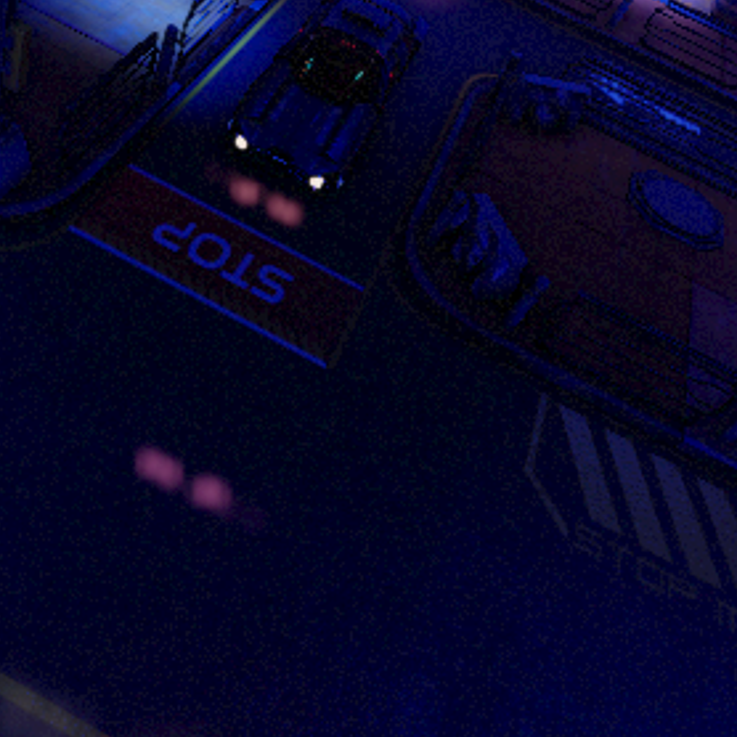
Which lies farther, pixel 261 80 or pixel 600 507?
pixel 261 80

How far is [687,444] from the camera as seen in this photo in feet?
44.5

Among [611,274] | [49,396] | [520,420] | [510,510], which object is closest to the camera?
[49,396]

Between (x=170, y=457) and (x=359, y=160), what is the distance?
620 cm

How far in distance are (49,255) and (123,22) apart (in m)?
5.90

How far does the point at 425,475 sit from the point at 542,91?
30.3ft

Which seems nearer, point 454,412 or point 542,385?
point 454,412

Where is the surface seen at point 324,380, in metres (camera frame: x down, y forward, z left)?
(0.14, 11.69, 0.67)

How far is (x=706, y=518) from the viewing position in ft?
42.8

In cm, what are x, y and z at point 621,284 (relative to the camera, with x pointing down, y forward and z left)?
(-149, 1539, -419)

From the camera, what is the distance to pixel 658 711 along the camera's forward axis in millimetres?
10762

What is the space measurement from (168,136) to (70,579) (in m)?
7.72

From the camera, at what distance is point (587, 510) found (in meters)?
12.2

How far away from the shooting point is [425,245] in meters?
14.0

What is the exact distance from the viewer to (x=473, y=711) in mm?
9751

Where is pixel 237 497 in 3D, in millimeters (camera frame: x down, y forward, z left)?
(1508, 10063, 1611)

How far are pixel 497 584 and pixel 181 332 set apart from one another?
16.6ft

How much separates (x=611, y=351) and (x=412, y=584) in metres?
5.00

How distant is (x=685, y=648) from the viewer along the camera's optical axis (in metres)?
11.5

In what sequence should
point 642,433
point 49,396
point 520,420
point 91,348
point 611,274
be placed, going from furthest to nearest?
point 611,274 → point 642,433 → point 520,420 → point 91,348 → point 49,396

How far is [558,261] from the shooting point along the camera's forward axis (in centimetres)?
1511

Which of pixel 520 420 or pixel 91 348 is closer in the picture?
pixel 91 348

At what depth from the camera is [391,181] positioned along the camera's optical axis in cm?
1502
